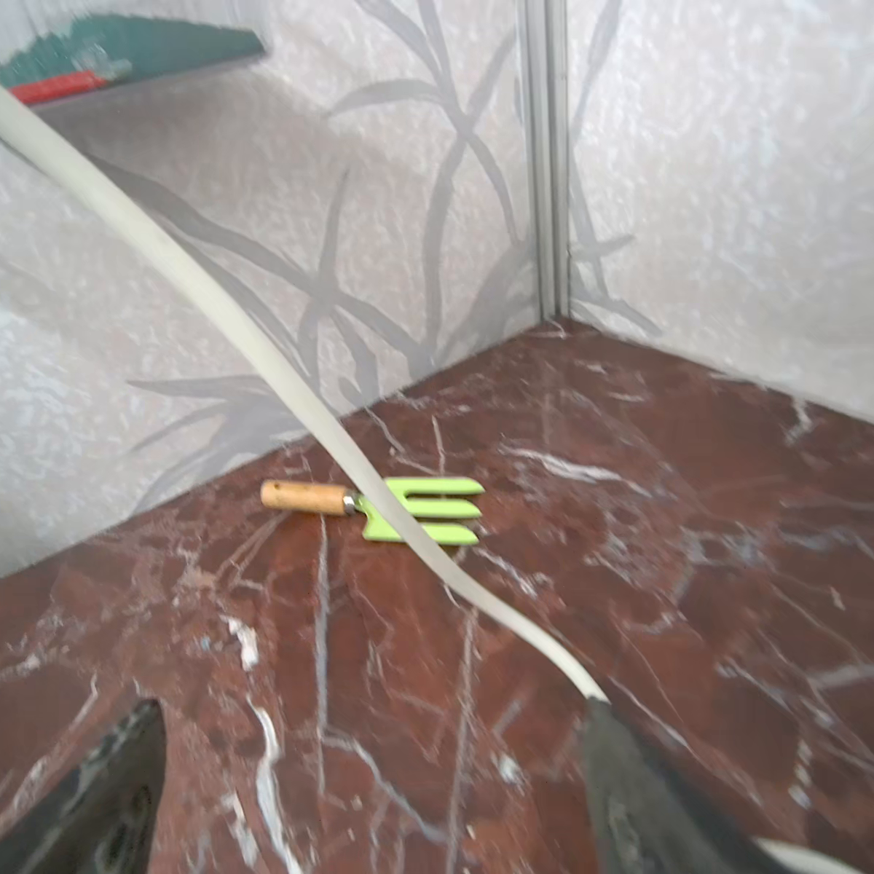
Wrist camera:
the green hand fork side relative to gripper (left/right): left
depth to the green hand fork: 16.9 in
